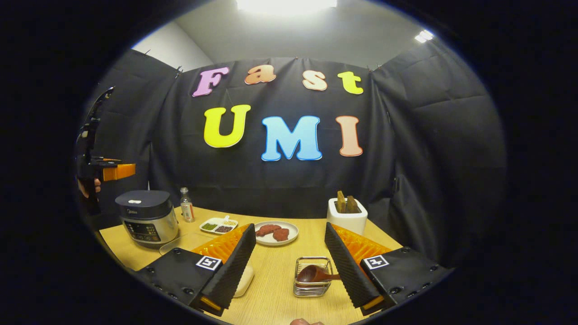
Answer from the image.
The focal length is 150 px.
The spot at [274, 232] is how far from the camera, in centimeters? 53.5
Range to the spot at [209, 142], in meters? 0.757
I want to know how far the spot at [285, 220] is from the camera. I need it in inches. 27.4
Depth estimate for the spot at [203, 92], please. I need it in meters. 0.766
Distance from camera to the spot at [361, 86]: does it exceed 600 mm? yes
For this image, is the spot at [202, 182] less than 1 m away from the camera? yes
